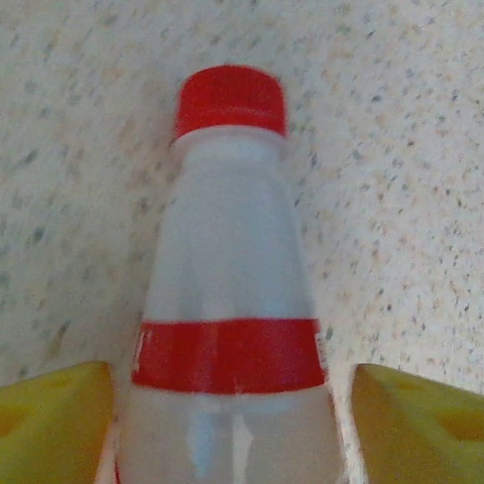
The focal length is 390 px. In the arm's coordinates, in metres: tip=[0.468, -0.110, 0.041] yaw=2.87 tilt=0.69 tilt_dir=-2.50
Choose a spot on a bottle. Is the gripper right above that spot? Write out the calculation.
Bottle: pixel (230, 403)
Going straight down, the gripper lands at: (230, 385)
Error right in the picture: about -0.008 m
Error up in the picture: about 0.001 m
Picture right, in the arm's axes = (cos(yaw), sin(yaw)) = (cos(2.87), sin(2.87)) = (-0.963, 0.268)
Picture up, in the arm's axes = (-sin(yaw), cos(yaw)) = (-0.268, -0.963)
Move = error right * picture right + error up * picture up = -0.008 * (-0.963, 0.268) + 0.001 * (-0.268, -0.963) = (0.007, -0.003) m
New position = tip + move = (0.468, -0.110) + (0.007, -0.003) = (0.475, -0.113) m
Length of the move = sqrt(0.007^2 + (-0.003)^2) = 0.008 m
Lined up (within 0.02 m)? 0.008 < 0.02, so yes
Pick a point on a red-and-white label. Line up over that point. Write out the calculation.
Red-and-white label: pixel (255, 355)
Going straight down, the gripper lands at: (230, 385)
Error right in the picture: about -0.002 m
Error up in the picture: about 0.010 m
Picture right, in the arm's axes = (cos(yaw), sin(yaw)) = (cos(2.87), sin(2.87)) = (-0.963, 0.268)
Picture up, in the arm's axes = (-sin(yaw), cos(yaw)) = (-0.268, -0.963)
Move = error right * picture right + error up * picture up = -0.002 * (-0.963, 0.268) + 0.010 * (-0.268, -0.963) = (-0.001, -0.010) m
New position = tip + move = (0.468, -0.110) + (-0.001, -0.010) = (0.467, -0.120) m
Length of the move = sqrt((-0.001)^2 + (-0.010)^2) = 0.010 m
Lined up before the move (within 0.02 m)? 0.010 < 0.02, so yes
